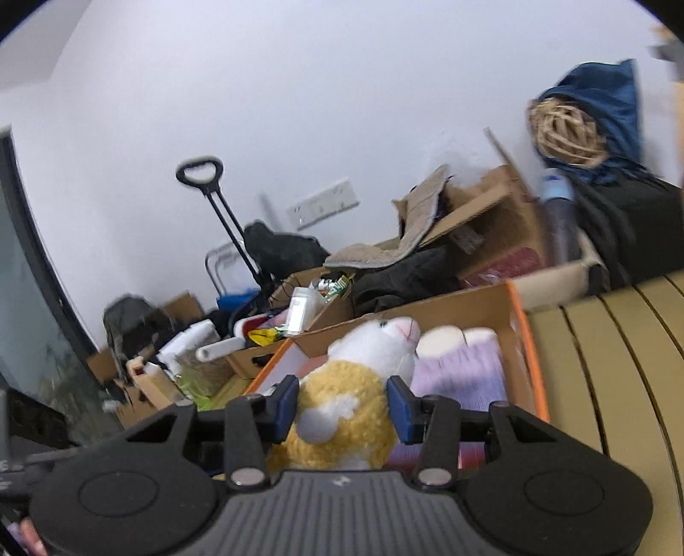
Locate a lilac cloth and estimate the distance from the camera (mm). (x=462, y=377), 280 millimetres
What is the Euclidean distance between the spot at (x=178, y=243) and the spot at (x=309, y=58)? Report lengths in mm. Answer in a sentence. The distance separating the spot at (x=178, y=243) and the spot at (x=309, y=58) is roughly 977 millimetres.
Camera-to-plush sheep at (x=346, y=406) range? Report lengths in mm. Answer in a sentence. The z-distance from the camera to the plush sheep at (x=346, y=406) is 129 millimetres.
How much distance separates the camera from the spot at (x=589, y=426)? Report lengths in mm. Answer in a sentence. Looking through the camera, the spot at (x=589, y=426) is about 194 millimetres away.
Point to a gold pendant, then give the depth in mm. The camera can't see the gold pendant from here.
